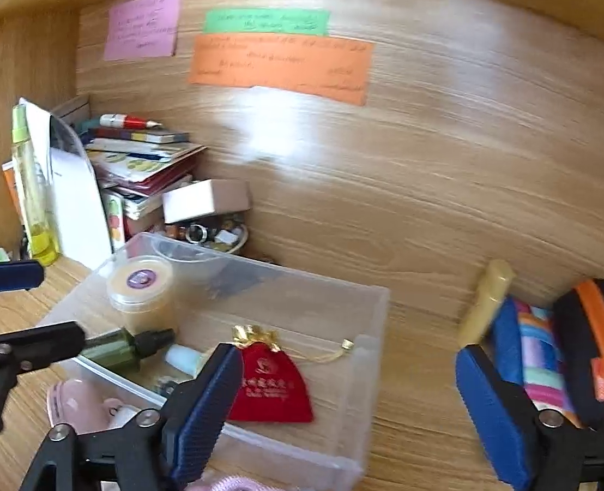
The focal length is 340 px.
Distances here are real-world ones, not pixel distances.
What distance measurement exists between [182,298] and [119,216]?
11.3 centimetres

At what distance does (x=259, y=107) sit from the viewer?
33.7cm

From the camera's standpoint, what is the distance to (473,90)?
249 mm

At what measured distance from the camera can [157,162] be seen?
1.065 feet

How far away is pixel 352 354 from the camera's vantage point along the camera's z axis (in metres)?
0.30

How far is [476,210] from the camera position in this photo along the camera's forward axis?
0.974 feet

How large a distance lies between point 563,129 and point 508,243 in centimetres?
13.1

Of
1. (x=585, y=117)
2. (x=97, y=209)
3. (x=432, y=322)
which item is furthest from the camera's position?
(x=432, y=322)

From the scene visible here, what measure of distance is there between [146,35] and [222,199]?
0.26m

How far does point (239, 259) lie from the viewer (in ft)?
0.98

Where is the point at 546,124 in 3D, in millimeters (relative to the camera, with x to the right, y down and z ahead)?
(215, -115, 231)

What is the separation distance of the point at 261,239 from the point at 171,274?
0.14m

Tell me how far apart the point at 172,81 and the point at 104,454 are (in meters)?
0.41

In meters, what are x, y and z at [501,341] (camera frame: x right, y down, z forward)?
(0.181, 0.088, 0.261)

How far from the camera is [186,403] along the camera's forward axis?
0.08m

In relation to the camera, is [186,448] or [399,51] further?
[399,51]

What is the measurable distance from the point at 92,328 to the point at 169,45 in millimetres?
323

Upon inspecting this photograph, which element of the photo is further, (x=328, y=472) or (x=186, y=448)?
(x=328, y=472)

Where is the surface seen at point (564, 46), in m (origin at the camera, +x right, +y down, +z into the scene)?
(0.220, -0.183, 0.190)

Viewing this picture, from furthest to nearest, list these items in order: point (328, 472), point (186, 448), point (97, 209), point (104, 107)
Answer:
point (104, 107) → point (97, 209) → point (328, 472) → point (186, 448)

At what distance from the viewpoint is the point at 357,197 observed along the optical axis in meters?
0.34

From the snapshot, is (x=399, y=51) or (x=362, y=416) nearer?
(x=362, y=416)

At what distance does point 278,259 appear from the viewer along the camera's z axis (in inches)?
16.18
